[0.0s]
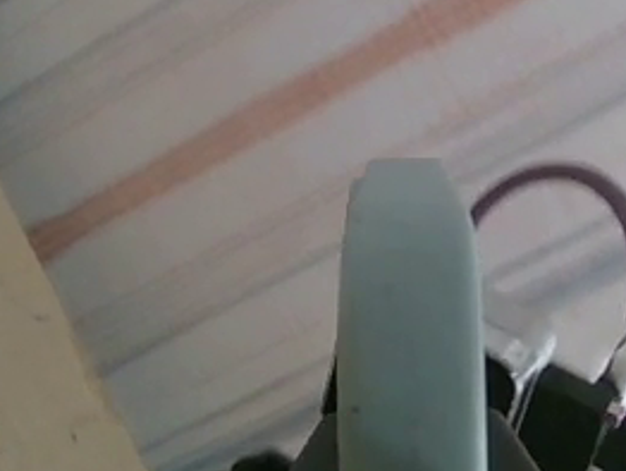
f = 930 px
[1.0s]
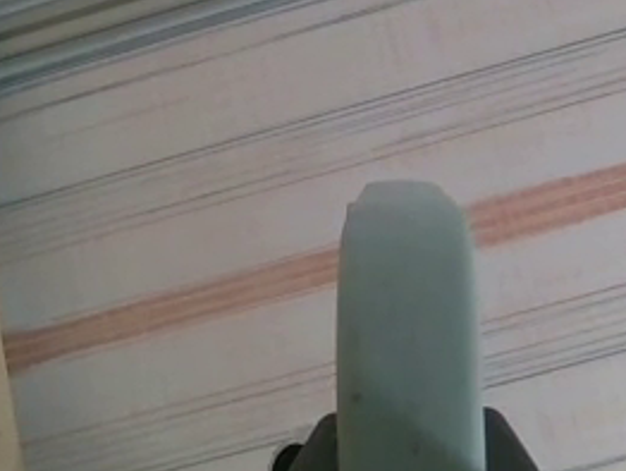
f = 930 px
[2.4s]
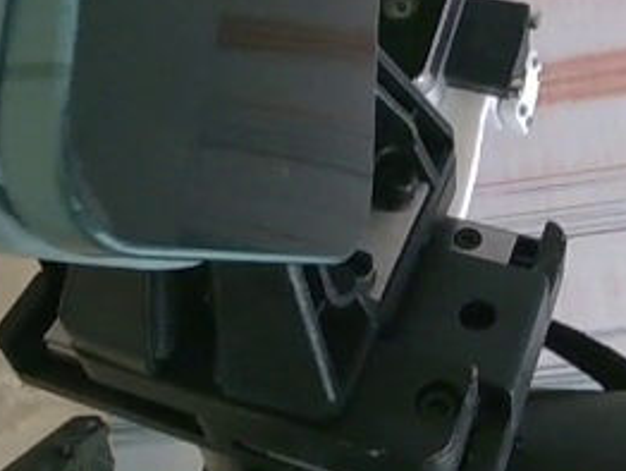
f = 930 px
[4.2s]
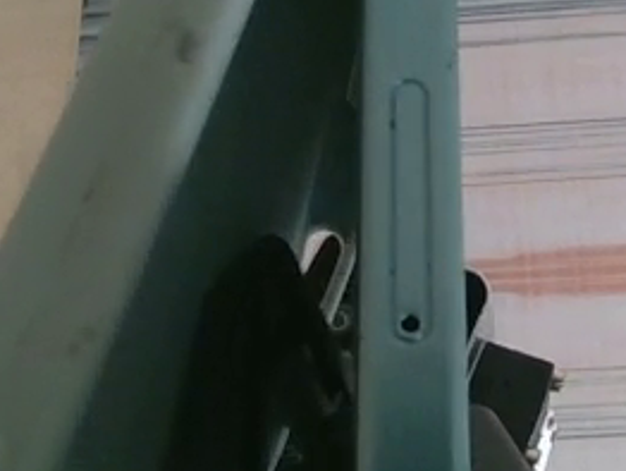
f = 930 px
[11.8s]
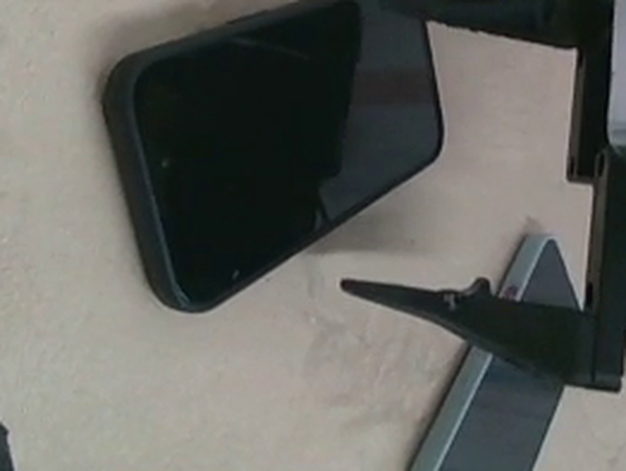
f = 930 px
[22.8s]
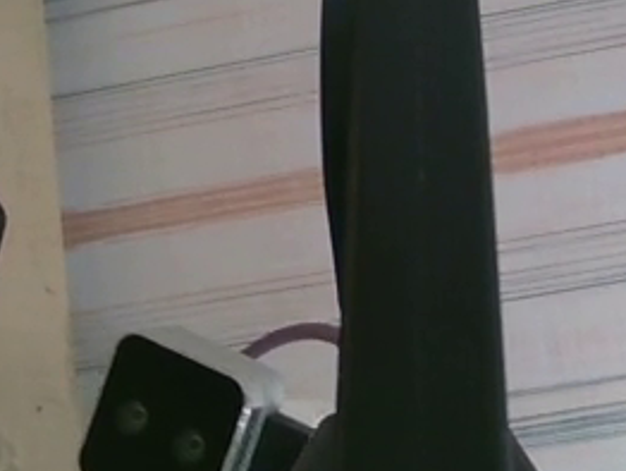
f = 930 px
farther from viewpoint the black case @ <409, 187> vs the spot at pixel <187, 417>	The spot at pixel <187, 417>.
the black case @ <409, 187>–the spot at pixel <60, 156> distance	81 cm.
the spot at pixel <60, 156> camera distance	84 cm.
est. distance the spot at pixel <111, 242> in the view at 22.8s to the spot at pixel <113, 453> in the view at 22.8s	60 cm.
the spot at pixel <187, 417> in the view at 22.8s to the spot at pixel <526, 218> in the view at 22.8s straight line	56 cm.
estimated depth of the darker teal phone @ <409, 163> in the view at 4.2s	8 cm.
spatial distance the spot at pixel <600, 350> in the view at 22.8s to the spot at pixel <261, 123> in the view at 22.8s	34 cm.
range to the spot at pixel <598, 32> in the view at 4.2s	74 cm.
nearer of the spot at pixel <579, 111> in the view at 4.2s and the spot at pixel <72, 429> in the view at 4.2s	The spot at pixel <72, 429> in the view at 4.2s.
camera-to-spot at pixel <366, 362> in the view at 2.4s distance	16 cm.
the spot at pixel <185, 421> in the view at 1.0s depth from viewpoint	76 cm.
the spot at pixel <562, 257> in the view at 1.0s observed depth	71 cm.
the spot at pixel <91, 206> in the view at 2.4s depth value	9 cm.
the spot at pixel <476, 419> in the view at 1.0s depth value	8 cm.
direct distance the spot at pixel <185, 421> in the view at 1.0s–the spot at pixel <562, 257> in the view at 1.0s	32 cm.
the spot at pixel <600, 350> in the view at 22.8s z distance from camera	74 cm.
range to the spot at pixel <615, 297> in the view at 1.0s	70 cm.
